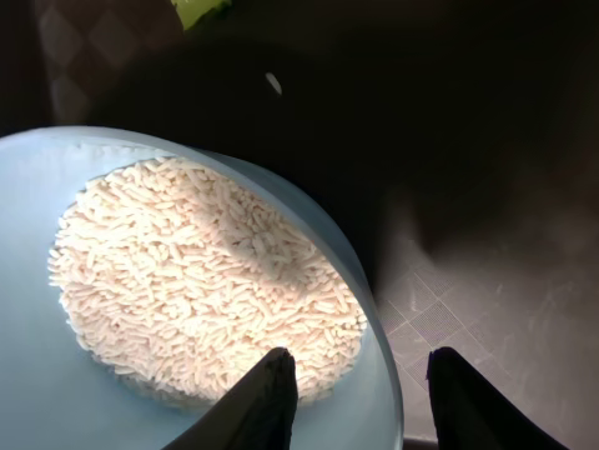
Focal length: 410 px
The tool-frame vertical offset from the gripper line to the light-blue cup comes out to 0.027 m down.
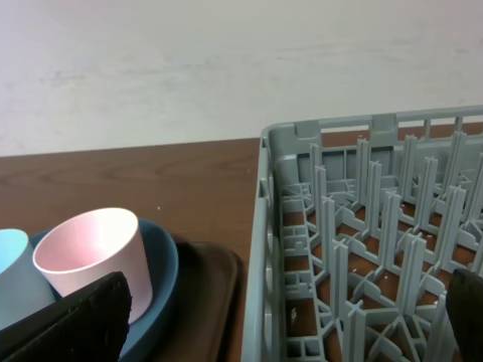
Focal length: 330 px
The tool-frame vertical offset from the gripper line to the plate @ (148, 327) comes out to 0.119 m down.
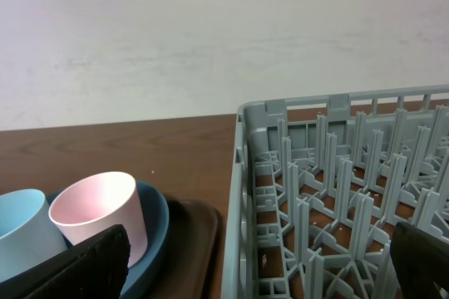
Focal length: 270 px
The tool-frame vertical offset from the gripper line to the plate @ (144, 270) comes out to 0.119 m down.
